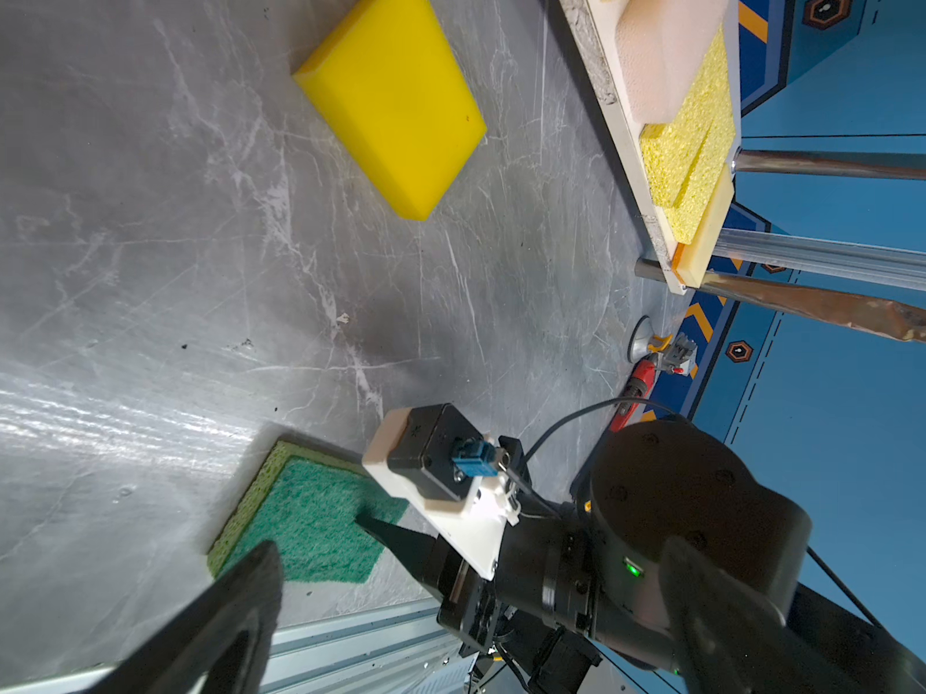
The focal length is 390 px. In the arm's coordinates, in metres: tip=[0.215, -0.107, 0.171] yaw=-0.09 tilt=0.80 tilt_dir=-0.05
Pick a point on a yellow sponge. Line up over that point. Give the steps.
Yellow sponge: pixel (384, 82)
Where the gripper would land: (234, 350)
Error right in the image: about 0.082 m
Error up in the image: about 0.111 m
Image right, in the arm's axes = (cos(yaw), sin(yaw)) = (cos(-0.09), sin(-0.09)) = (0.996, -0.090)
Image up, in the arm's axes = (-sin(yaw), cos(yaw)) = (0.090, 0.996)
Move = error right * image right + error up * image up = 0.082 * (0.996, -0.090) + 0.111 * (0.090, 0.996) = (0.092, 0.103) m
Target = tip + move = (0.215, -0.107) + (0.092, 0.103) = (0.307, -0.004) m
Length of the move = sqrt(0.092^2 + 0.103^2) = 0.138 m
Lined up before moving (within 0.02 m)? 0.138 >= 0.02, so no
